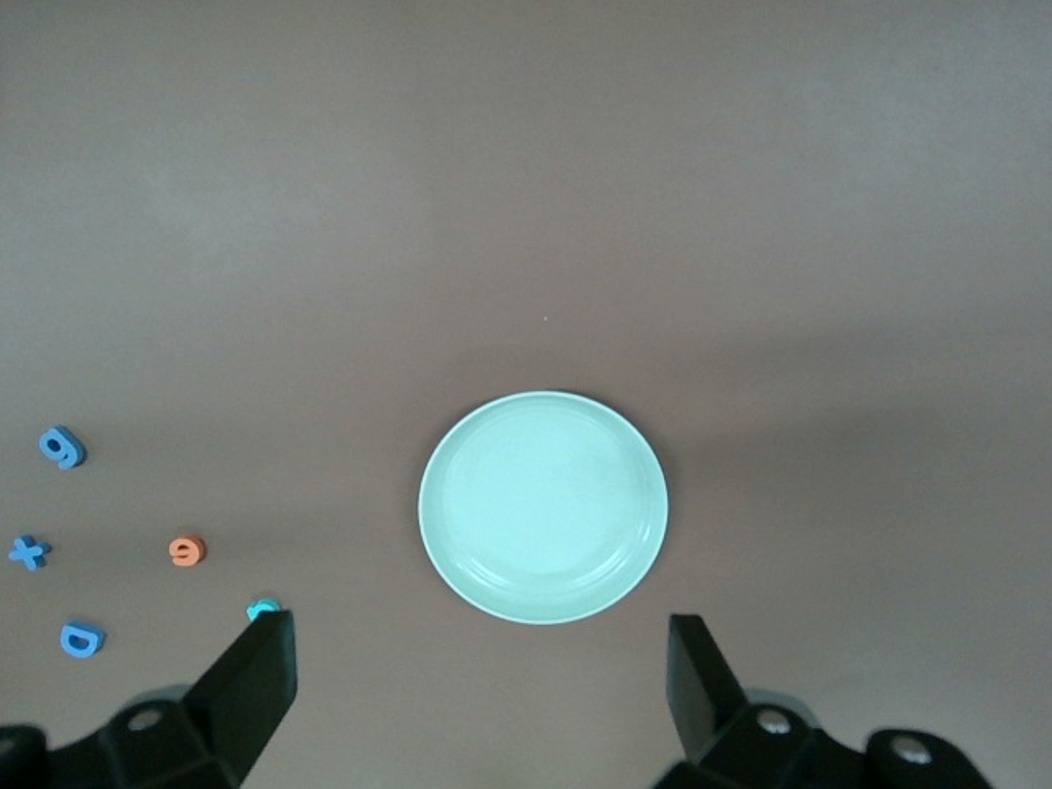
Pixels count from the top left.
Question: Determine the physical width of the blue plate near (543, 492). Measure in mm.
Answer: 197 mm, roughly.

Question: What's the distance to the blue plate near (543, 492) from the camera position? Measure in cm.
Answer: 52.4 cm from the camera.

